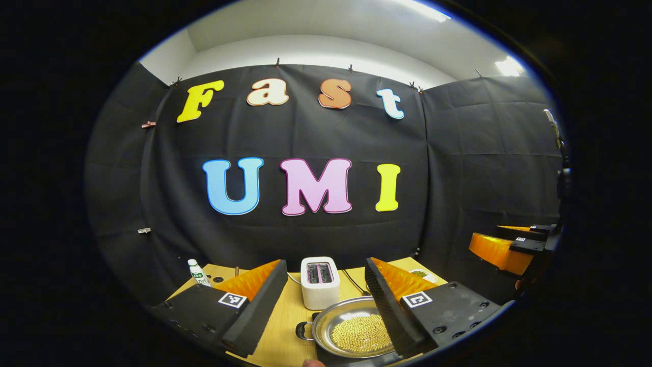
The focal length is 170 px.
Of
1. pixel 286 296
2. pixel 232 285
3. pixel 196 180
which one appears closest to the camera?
pixel 232 285

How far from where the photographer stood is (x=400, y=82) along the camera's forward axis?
2.736 feet

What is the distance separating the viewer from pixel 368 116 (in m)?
0.81

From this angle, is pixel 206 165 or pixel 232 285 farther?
pixel 206 165

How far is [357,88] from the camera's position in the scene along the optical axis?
0.78 m

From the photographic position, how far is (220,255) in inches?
26.73

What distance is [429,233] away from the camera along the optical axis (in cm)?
82.4

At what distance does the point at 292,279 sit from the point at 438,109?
1382 mm

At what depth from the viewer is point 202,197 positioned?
26.00 inches

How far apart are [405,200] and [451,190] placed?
0.32 meters

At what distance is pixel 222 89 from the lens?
0.64 meters

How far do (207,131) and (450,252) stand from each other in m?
1.62

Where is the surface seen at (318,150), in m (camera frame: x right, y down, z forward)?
(-0.031, -0.200, 0.779)

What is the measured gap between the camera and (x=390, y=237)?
0.85 m

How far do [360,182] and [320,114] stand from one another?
44.2 cm

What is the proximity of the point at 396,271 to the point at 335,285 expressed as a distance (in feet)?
1.15

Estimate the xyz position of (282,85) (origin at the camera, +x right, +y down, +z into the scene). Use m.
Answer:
(-0.228, -0.617, 0.707)

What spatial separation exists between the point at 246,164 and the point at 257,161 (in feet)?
0.20

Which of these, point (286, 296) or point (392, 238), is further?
point (392, 238)

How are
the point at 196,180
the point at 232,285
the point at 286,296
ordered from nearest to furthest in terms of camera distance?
the point at 232,285 → the point at 286,296 → the point at 196,180

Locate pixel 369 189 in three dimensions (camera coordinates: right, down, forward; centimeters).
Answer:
(22.9, 2.2, 81.5)

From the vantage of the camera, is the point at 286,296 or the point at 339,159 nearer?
the point at 286,296

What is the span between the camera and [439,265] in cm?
73.9
